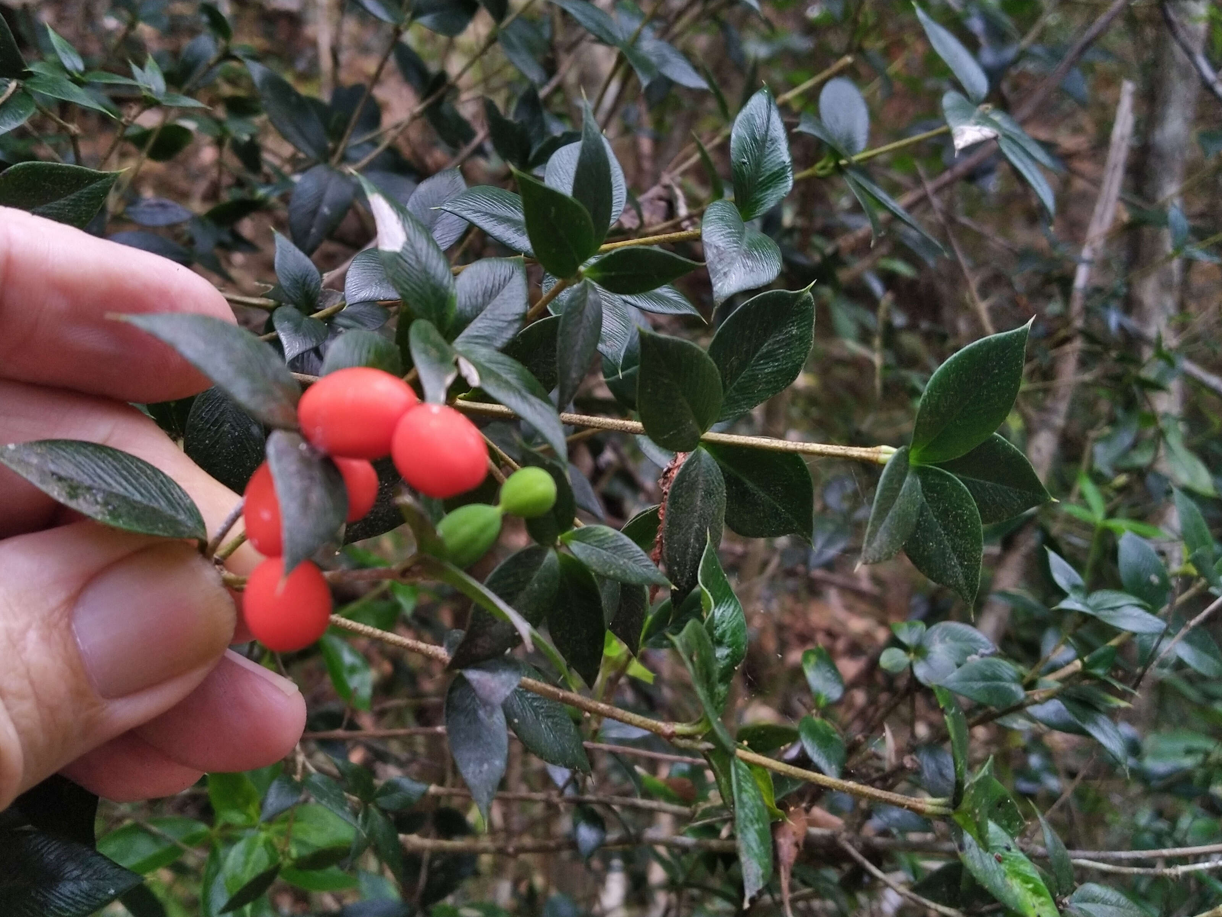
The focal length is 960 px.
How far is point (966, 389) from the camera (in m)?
0.153
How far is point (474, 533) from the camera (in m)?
0.113
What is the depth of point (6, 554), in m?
0.153
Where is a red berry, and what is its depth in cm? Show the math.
Location: (354, 411)
Edges: (301, 426), (414, 395)
Size in the image = √((414 − 301)² + (426 − 395)²) = 117 px
Actual size ≈ 1.3 cm
Depth = focal length × actual size ÷ size in the image = 960 × 1.3 ÷ 117 = 10.7 cm
